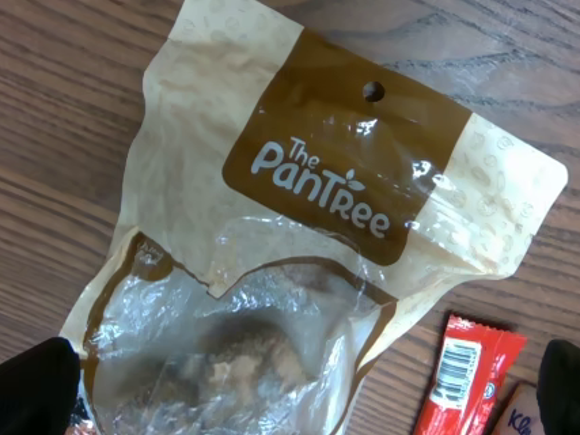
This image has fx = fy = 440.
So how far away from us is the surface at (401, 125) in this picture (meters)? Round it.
roughly 0.15 m

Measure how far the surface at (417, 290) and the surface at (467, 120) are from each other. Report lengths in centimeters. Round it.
roughly 6 cm

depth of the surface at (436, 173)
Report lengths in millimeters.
roughly 155 mm

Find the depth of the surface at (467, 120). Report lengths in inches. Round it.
roughly 6 in

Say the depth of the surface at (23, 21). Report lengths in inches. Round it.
roughly 7 in

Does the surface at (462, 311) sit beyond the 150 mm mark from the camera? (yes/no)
yes

